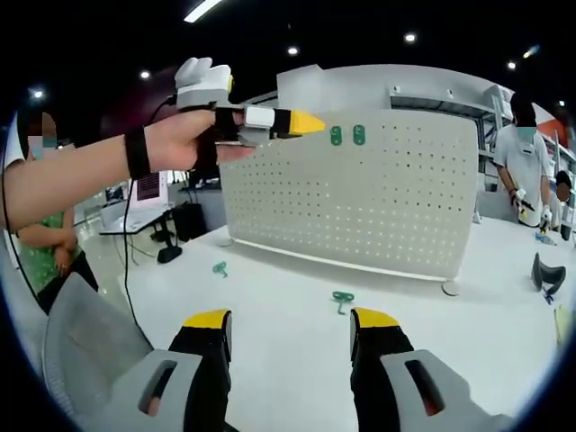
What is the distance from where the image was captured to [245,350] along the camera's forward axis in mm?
244

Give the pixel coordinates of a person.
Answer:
[525,148]

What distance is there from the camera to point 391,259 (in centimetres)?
39.7

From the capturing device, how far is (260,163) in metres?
0.499

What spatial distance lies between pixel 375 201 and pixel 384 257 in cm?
13.7

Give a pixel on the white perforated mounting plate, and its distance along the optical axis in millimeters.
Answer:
(360, 202), 398 millimeters

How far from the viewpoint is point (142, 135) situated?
0.141 m

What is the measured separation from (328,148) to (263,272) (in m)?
0.335

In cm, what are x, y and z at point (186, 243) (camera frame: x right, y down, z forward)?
(-40.2, 8.0, 65.7)

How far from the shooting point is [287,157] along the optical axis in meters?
0.453

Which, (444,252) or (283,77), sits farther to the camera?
(283,77)

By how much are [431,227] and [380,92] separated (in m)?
2.696

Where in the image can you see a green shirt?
(38,263)

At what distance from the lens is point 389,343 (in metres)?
0.063

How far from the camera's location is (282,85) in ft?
8.189

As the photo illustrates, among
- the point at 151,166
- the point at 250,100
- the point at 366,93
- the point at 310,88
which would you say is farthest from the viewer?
the point at 250,100

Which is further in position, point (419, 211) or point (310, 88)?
point (310, 88)

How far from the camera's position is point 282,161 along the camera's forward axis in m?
0.465

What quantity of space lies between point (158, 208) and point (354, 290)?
0.844m

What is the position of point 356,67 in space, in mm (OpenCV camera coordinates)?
(988, -2321, 2013)
